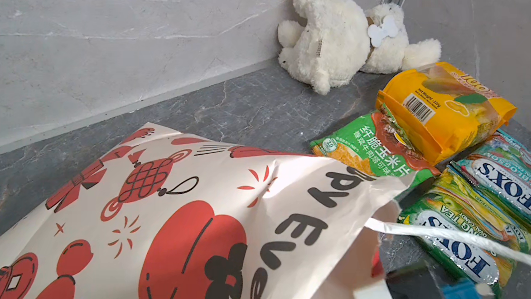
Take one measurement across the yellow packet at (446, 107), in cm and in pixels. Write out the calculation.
Real span ≈ 14.0 cm
Edge pixels: (411, 70), (478, 141)
Span in pixels = √((478 − 411)² + (141 − 70)²) = 98 px
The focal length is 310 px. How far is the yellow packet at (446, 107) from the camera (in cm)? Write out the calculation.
Distance = focal length × real span ÷ span in pixels = 310 × 14.0 ÷ 98 = 44.3 cm
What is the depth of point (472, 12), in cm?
59.4
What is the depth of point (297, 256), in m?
0.109
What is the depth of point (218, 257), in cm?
14.6
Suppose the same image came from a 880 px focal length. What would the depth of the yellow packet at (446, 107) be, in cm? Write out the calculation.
Distance = focal length × real span ÷ span in pixels = 880 × 14.0 ÷ 98 = 125.7 cm
